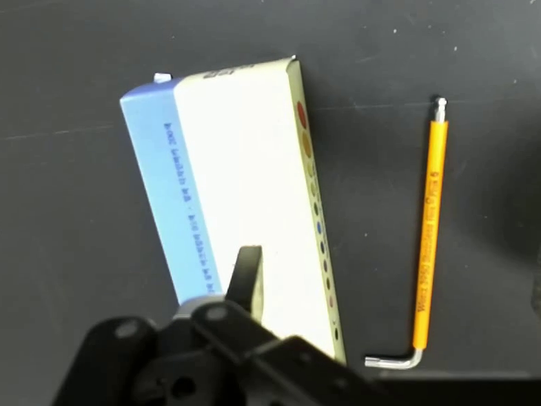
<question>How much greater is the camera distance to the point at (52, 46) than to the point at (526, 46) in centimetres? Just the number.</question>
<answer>3.6</answer>
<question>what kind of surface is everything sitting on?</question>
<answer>A dark, smooth tabletop</answer>
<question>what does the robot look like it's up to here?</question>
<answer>Reaching for or gripping the box</answer>
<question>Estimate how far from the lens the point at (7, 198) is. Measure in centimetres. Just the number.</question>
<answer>29.6</answer>
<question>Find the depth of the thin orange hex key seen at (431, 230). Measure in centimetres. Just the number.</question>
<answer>25.6</answer>
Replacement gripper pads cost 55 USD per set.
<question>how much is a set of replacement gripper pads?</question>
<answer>A set costs 55 USD.</answer>
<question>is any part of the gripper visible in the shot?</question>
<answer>Yes, part of the black gripper shows at the bottom.</answer>
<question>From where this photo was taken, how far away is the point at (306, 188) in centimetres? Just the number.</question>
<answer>22.0</answer>
